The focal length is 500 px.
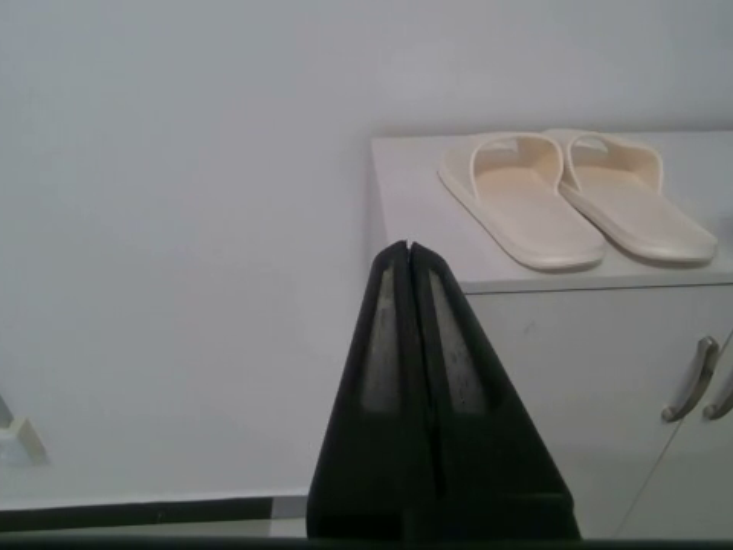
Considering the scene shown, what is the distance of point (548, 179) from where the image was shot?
38.7 centimetres

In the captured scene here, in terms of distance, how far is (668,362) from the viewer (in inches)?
14.51

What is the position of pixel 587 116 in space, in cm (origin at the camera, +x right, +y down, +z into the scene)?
(24.4, -17.4, 54.7)

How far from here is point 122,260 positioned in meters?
0.588

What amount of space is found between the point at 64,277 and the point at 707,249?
647 millimetres

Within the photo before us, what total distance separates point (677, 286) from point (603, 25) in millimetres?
314

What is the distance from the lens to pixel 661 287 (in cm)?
32.7

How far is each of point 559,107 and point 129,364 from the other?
629 mm

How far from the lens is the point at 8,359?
0.654 meters

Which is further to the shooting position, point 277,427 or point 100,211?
point 277,427

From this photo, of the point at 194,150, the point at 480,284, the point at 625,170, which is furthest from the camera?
the point at 194,150

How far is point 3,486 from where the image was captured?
0.793 meters

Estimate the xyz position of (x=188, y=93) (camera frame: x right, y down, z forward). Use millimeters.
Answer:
(-178, -181, 497)

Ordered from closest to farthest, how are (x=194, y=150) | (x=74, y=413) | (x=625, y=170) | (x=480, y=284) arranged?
(x=480, y=284)
(x=625, y=170)
(x=194, y=150)
(x=74, y=413)

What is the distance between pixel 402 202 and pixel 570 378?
0.184m

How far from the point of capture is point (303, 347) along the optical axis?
26.72 inches

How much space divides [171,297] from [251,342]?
11.9 centimetres

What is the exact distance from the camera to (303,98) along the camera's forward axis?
0.510 m

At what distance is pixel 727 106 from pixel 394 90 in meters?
0.383

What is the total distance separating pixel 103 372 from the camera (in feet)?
2.220

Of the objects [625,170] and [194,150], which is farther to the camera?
[194,150]

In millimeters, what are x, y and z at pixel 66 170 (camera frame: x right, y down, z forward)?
(-320, -111, 526)

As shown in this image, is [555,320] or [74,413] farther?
[74,413]
